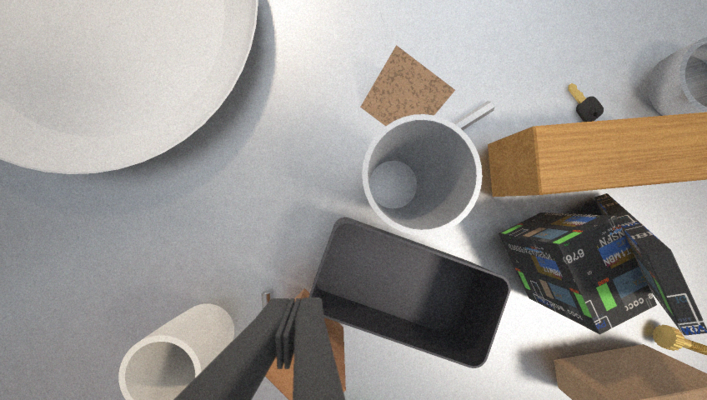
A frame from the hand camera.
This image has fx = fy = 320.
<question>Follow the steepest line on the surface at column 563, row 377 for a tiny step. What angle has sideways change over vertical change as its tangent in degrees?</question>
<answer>0</answer>
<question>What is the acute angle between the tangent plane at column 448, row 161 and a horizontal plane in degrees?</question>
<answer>84</answer>
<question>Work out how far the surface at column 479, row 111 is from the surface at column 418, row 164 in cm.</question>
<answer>7.3</answer>
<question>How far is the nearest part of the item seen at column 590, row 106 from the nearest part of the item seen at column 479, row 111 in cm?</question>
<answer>7.0</answer>
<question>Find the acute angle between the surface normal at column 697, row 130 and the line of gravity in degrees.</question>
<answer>0</answer>
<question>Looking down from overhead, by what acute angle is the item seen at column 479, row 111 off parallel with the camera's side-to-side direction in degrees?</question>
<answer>32</answer>
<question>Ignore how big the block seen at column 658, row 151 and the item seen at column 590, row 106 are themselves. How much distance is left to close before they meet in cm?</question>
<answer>1.1</answer>
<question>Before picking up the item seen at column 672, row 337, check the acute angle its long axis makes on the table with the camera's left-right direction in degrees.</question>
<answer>19</answer>
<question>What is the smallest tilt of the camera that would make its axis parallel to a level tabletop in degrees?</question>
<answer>87</answer>
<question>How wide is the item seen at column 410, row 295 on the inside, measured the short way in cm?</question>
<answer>6.2</answer>
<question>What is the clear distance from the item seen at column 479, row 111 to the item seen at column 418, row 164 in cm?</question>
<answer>3.6</answer>
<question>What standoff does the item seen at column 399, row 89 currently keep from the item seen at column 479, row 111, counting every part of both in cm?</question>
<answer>1.4</answer>
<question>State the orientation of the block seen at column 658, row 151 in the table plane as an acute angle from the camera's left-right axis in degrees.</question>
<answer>5</answer>
